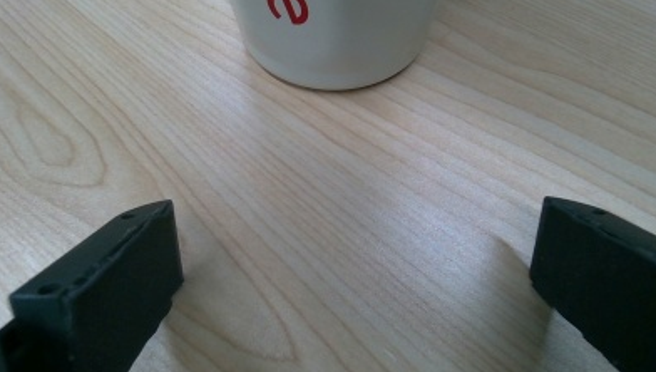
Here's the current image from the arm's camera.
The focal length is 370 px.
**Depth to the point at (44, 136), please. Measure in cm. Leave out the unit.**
11.1

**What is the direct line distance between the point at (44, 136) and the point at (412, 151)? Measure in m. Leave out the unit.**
0.114

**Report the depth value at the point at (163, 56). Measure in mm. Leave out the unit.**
126

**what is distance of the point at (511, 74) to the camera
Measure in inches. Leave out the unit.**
4.9

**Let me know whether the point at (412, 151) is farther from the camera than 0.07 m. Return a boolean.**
true

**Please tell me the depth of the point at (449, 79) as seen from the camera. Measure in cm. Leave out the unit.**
12.3

